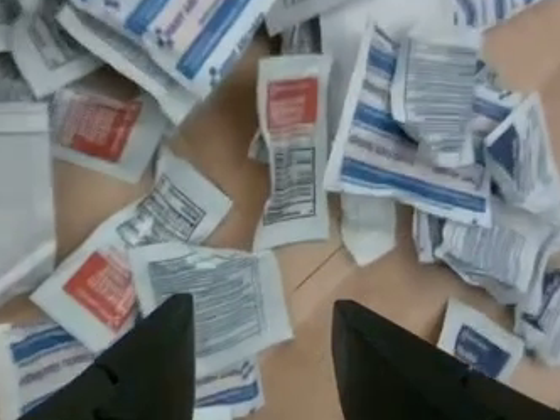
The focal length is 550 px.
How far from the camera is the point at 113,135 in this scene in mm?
155

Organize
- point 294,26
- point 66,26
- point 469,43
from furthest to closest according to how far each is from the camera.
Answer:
point 469,43, point 294,26, point 66,26

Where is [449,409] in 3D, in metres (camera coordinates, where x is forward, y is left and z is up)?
(0.066, -0.020, -0.024)

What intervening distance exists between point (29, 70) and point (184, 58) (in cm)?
4.1

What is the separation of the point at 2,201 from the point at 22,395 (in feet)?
0.196

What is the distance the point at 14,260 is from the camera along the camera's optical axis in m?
0.143

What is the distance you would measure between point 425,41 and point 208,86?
8.5 centimetres

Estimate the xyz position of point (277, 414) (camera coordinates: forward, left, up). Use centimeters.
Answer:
(20.7, 0.1, -7.8)

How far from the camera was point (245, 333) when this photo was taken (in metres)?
0.191

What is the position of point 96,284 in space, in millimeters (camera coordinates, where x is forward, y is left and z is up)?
(160, 56, -22)

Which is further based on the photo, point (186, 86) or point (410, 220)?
point (410, 220)

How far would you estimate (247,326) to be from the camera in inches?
7.51

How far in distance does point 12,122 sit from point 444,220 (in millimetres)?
158

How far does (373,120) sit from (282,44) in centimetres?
3.9

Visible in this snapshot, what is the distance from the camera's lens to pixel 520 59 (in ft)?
0.790

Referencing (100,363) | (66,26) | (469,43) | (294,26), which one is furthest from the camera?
(469,43)

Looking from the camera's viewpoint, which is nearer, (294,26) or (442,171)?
(294,26)

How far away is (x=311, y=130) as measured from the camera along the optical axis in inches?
7.09

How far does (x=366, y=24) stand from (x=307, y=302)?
0.324 feet

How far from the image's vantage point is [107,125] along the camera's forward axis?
0.501 feet

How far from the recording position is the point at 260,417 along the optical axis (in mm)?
203

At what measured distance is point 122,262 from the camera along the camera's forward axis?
163 mm
